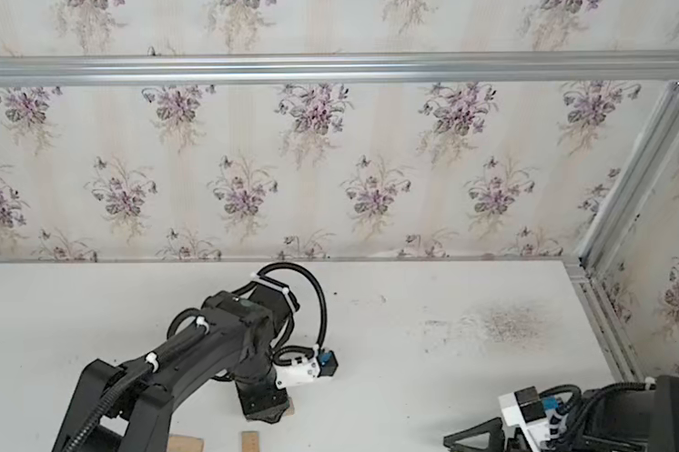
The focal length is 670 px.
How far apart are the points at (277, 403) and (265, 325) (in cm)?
17.1
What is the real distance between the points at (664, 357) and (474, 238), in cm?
37.5
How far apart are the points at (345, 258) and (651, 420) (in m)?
0.72
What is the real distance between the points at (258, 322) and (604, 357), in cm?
66.2
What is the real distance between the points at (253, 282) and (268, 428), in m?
0.24
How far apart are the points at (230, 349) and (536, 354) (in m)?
0.62
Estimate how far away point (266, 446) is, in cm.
98.9
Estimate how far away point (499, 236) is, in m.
1.25
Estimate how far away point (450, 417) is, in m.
1.03
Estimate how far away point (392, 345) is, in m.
1.12
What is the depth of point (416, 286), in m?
1.22
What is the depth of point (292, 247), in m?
1.25
